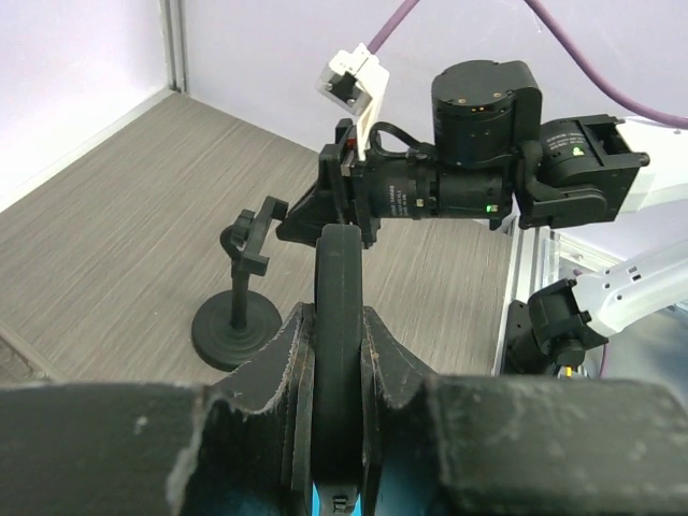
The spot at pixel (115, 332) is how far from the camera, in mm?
The depth is 498 mm.
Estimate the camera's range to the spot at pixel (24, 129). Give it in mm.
590 mm.
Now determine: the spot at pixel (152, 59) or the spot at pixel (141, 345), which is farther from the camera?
The spot at pixel (152, 59) sits farther back.
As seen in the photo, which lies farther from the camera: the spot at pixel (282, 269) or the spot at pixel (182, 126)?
That's the spot at pixel (182, 126).
